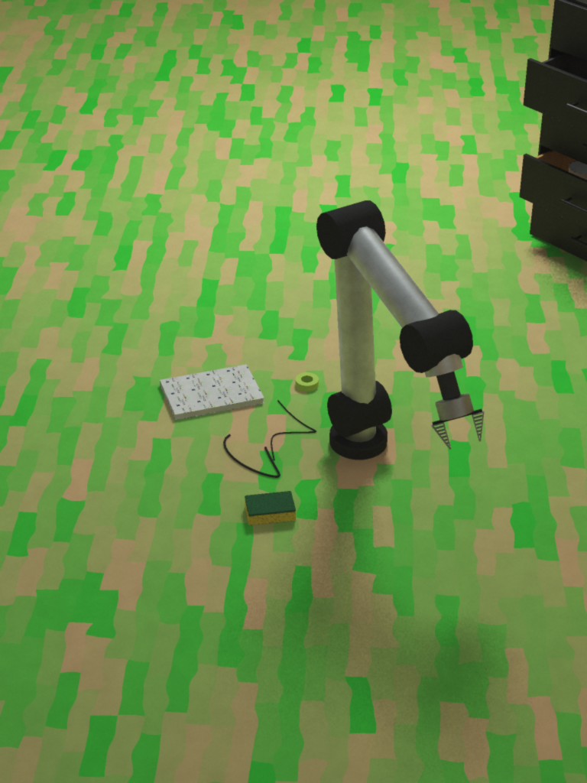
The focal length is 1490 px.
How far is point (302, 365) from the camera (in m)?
3.987
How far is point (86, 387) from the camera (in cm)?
390.5
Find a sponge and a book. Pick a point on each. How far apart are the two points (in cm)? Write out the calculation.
Sponge: at (270, 508), depth: about 345.3 cm
Book: at (211, 391), depth: about 385.8 cm
Gap in the image plane: about 31.2 cm
Depth gap = 385.8 - 345.3 = 40.5 cm
Distance = sqrt(gap in the image plane^2 + depth gap^2) = sqrt(31.2^2 + 40.5^2) = 51.1 cm
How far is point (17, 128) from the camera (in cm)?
516.6
